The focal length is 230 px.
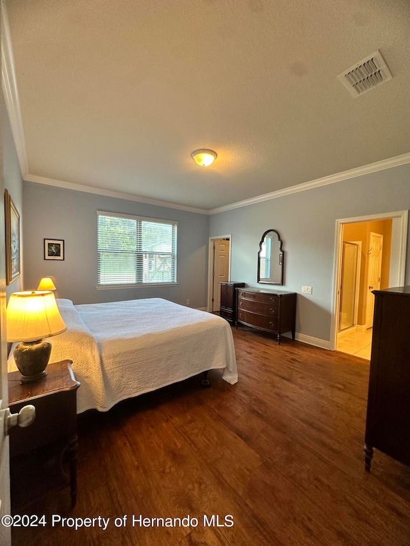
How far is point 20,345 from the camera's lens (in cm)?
134

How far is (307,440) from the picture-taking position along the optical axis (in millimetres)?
1802

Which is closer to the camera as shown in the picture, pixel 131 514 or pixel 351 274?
pixel 131 514

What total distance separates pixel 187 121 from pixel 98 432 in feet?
9.42

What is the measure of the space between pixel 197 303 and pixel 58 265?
324 cm

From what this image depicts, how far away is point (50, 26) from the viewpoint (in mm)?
1371

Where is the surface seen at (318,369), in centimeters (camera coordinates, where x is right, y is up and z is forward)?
(150, -128, 301)

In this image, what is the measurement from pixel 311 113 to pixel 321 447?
2.81 metres

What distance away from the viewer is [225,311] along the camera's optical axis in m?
5.08

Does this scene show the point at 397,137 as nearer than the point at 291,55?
No

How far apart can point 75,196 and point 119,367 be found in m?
3.57

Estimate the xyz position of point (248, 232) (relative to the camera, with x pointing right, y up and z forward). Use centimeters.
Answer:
(96, 89, 501)

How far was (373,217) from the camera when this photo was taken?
3.17 meters

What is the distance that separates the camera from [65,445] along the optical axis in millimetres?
1599

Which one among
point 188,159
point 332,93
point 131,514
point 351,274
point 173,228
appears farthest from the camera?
point 173,228

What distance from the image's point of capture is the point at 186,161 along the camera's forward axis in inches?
121

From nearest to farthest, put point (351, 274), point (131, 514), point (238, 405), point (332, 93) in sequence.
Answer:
1. point (131, 514)
2. point (332, 93)
3. point (238, 405)
4. point (351, 274)

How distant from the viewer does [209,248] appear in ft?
19.9

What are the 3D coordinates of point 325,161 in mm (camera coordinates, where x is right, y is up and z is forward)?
(1609, 1493, 3031)

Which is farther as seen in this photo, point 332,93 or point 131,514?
point 332,93

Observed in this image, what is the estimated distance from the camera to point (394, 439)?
1414mm

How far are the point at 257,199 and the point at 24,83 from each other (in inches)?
153

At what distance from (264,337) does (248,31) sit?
404cm
